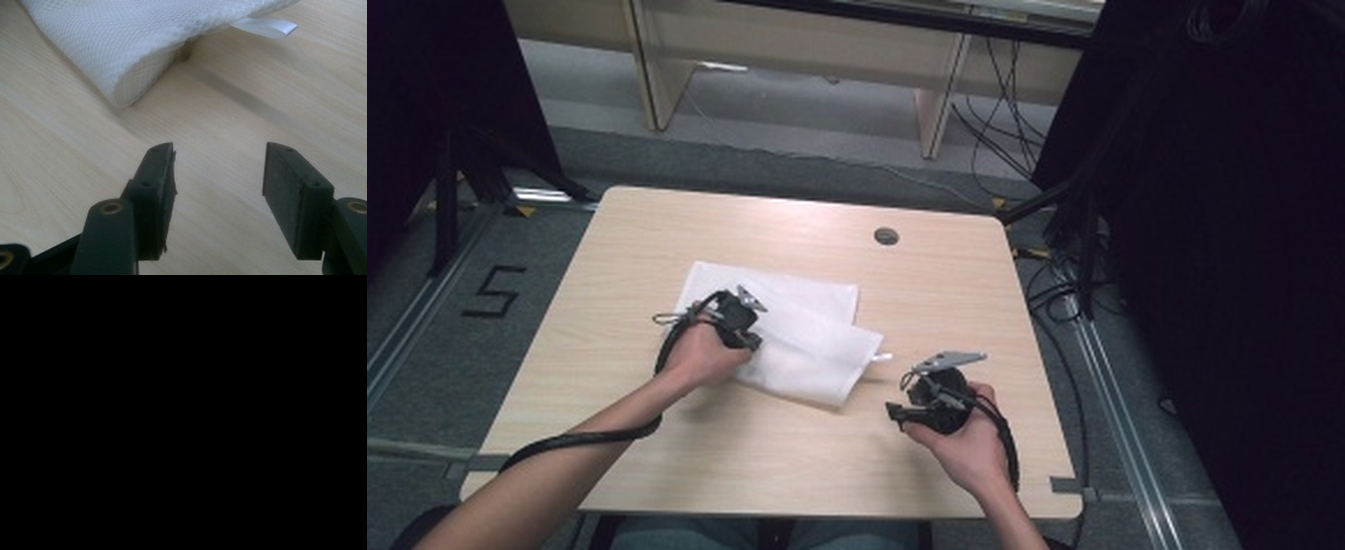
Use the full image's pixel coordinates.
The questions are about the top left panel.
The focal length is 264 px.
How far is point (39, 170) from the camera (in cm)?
16.8
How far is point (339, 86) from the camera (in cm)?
16.8
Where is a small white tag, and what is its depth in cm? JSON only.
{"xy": [266, 26], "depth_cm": 17.9}
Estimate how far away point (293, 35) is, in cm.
18.5
